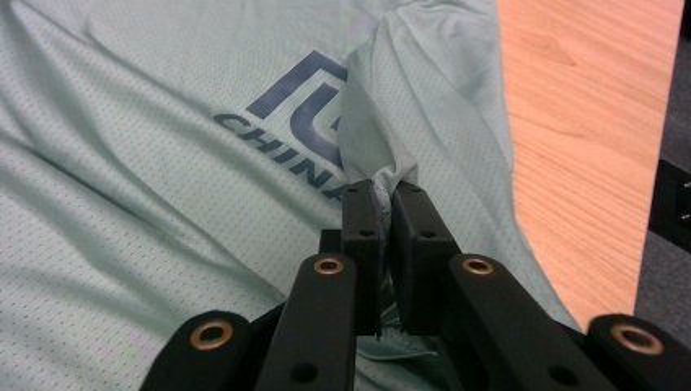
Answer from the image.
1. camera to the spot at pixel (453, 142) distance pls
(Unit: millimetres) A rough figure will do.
Roughly 176 millimetres.
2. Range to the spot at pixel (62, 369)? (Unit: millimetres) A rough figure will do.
Roughly 111 millimetres.
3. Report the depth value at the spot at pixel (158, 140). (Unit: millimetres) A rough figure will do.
Roughly 155 millimetres.
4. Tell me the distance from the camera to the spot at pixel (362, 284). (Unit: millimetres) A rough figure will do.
Roughly 80 millimetres.
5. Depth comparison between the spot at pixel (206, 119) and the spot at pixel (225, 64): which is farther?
The spot at pixel (225, 64).
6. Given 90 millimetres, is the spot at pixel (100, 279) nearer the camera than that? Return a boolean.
False
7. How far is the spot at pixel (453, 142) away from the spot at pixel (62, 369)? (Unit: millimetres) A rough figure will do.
Roughly 177 millimetres.
